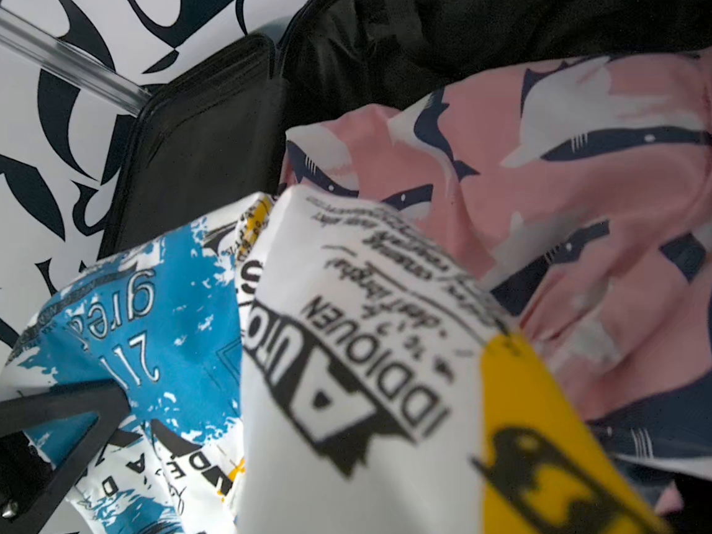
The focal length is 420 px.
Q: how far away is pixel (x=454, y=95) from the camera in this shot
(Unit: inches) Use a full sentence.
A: Along the camera's viewing axis, pixel (x=454, y=95) is 12.0 inches out.
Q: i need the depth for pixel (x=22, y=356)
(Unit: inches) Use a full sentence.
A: Pixel (x=22, y=356) lies at roughly 6.7 inches from the camera.
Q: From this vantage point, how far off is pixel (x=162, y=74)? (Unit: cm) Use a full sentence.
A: Pixel (x=162, y=74) is at a depth of 57.3 centimeters.
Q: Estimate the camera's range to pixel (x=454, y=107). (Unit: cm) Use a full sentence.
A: The distance between the lens and pixel (x=454, y=107) is 30.0 centimeters.
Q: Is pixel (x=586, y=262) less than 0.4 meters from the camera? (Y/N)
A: Y
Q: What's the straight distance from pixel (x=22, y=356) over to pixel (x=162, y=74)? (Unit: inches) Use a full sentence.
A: The Euclidean distance from pixel (x=22, y=356) to pixel (x=162, y=74) measures 20.3 inches.
